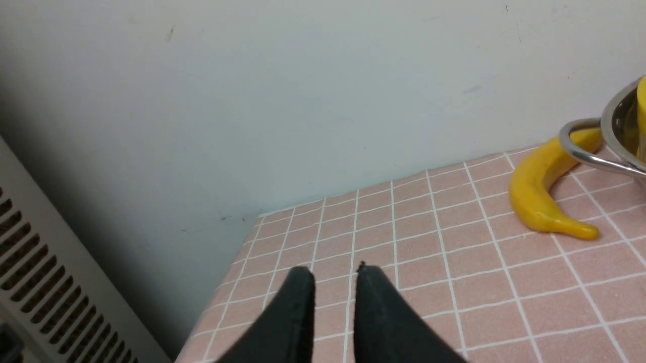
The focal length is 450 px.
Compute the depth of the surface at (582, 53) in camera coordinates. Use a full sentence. The camera sees the surface at (582, 53) at a depth of 48.5 cm.
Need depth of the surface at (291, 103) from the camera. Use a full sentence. The surface at (291, 103) sits 55.2 cm from the camera.
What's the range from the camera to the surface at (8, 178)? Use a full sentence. The camera is separated from the surface at (8, 178) by 54.2 cm.
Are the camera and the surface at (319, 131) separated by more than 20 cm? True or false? True.
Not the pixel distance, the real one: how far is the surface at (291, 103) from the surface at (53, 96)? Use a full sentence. The surface at (53, 96) lies at a distance from the surface at (291, 103) of about 31.2 cm.
